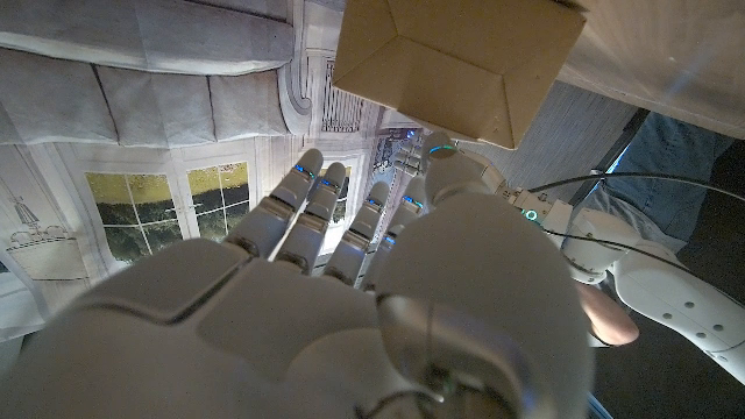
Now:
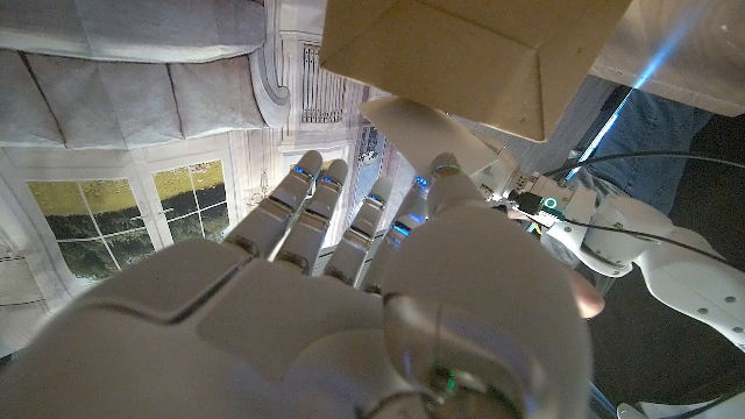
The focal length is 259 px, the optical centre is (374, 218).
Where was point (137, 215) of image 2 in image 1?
[172, 208]
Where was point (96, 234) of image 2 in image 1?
[135, 222]
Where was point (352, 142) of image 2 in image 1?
[367, 151]
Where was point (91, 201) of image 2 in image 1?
[134, 193]
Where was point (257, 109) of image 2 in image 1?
[282, 118]
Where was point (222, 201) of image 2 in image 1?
[245, 200]
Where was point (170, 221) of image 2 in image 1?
[199, 215]
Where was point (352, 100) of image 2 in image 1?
[369, 112]
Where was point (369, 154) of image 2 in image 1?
[384, 163]
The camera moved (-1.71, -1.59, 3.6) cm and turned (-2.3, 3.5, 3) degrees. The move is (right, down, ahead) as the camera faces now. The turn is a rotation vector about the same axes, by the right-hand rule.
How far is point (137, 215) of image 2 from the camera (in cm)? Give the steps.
Match in image 1: (172, 208)
Lens distortion: small
Without the rotation = (172, 208) rotated by (2.3, -3.5, -3) degrees = (144, 208)
Parallax in x = 144 - 137 = 7 px, too small to triangulate
Depth ≈ 59.9 cm
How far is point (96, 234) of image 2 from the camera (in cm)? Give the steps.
Match in image 1: (135, 222)
Lens distortion: small
Without the rotation = (135, 222) rotated by (2.3, -3.5, -3) degrees = (104, 225)
Parallax in y = 225 - 234 = -9 px, too small to triangulate
Depth ≈ 56.9 cm
